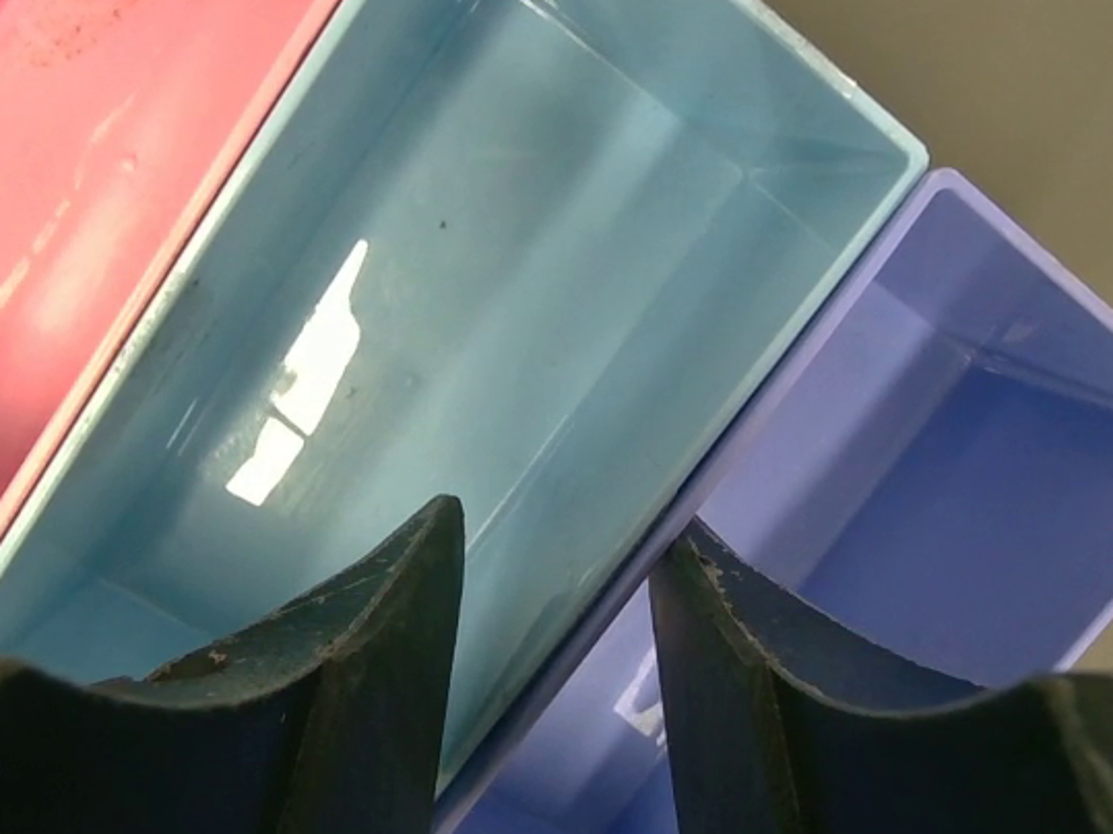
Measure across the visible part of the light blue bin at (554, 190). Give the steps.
Actual span ≈ 7.0 cm
Edges: (206, 221), (657, 516)
Apparent span = √((657 - 206)² + (516 - 221)²) = 539 px
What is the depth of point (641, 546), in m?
0.115
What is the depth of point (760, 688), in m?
0.066
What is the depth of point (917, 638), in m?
0.158
